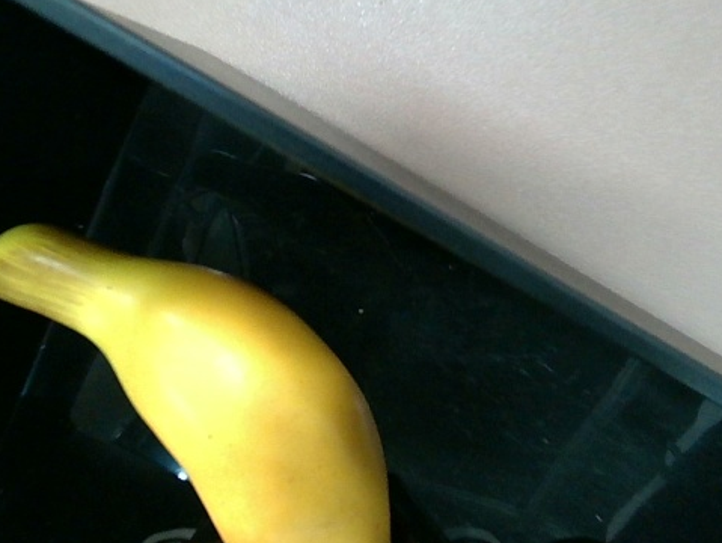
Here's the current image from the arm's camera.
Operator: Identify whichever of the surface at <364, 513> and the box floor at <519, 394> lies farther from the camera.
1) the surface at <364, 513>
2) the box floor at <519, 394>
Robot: 2
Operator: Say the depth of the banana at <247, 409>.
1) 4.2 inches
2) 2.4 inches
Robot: 1
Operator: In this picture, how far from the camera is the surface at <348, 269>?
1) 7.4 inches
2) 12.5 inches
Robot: 1
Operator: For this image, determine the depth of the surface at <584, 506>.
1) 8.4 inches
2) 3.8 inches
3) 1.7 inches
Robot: 1
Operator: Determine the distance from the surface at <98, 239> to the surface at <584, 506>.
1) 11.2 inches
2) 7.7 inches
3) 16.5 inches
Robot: 2
